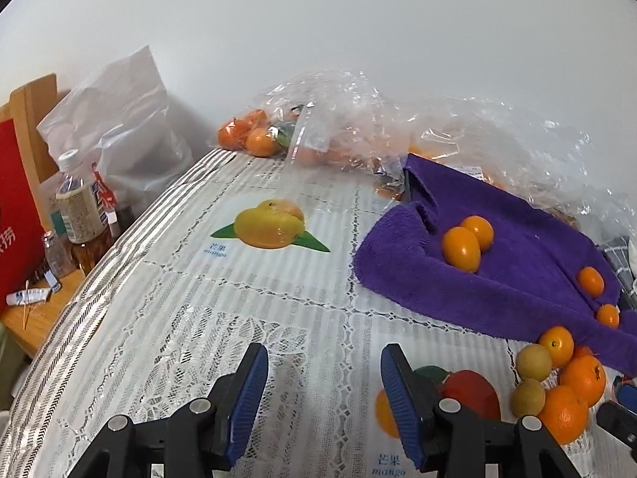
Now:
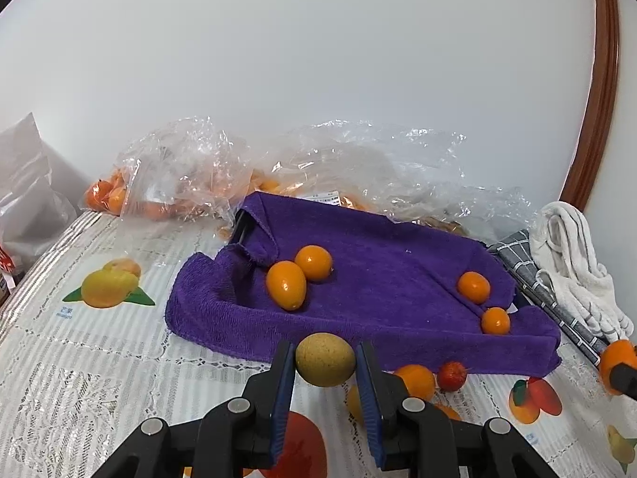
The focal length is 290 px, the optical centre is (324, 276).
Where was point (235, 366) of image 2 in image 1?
[423, 323]
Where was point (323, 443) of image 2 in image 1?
[499, 404]
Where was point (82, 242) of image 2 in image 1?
[222, 179]
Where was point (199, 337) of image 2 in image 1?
[388, 290]
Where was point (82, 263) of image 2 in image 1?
[229, 200]
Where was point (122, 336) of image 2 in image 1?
[298, 281]
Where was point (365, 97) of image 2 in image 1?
[504, 80]
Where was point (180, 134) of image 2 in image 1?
[333, 84]
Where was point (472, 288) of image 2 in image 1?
[591, 282]
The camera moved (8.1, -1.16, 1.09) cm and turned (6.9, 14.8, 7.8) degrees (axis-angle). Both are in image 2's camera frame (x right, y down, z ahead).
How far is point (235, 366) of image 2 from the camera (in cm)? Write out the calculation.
In image 1: (423, 323)
Lens distortion: too large to triangulate
Estimated depth ≈ 17.8 cm
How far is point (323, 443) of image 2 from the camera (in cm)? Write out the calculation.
In image 1: (499, 404)
Lens distortion: too large to triangulate
Estimated depth ≈ 14.7 cm
